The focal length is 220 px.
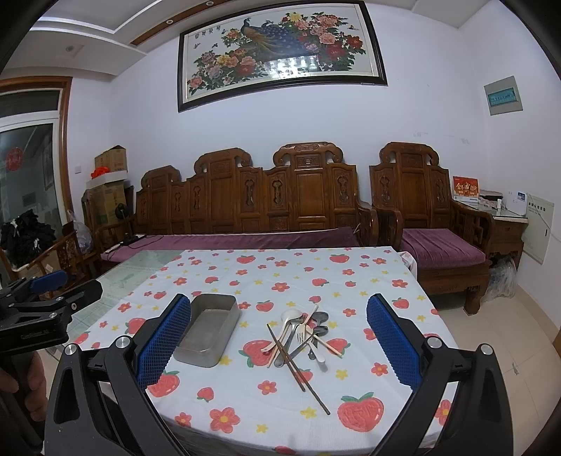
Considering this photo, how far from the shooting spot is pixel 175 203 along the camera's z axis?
1794 mm

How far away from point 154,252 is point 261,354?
0.963 meters

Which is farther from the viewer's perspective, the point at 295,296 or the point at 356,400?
the point at 295,296

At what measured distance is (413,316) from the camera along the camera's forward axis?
448 mm

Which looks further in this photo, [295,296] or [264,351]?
[295,296]

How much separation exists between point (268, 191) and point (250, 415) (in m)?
1.488

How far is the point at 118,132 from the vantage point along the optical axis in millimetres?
1777

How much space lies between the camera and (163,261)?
945 millimetres

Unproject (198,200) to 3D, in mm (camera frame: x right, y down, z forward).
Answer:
(-686, -305, 1741)

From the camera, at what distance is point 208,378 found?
0.348 meters

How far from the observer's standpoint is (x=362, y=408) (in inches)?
10.16

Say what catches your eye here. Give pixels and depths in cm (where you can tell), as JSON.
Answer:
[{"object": "empty rectangular metal tin", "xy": [208, 330], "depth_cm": 49.1}, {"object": "side cabinet", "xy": [505, 225]}, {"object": "armchair", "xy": [431, 225], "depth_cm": 134.0}]

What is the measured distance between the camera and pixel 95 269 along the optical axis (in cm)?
147.4

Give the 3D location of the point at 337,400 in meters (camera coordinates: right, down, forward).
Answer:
(0.101, 0.283, 0.286)

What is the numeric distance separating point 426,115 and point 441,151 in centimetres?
31.6

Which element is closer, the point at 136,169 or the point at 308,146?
the point at 308,146

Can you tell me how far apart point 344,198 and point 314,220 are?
0.888 ft

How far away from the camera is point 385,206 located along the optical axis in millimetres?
1443
